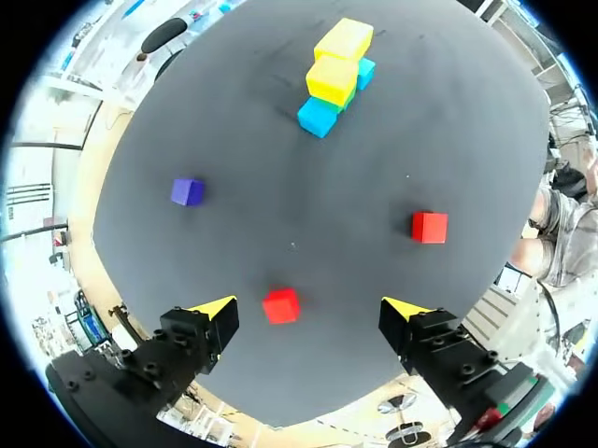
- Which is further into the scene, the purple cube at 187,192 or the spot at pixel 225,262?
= spot at pixel 225,262
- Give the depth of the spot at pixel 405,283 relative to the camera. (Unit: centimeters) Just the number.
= 20.8
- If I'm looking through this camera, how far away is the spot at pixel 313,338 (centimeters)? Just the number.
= 23.1
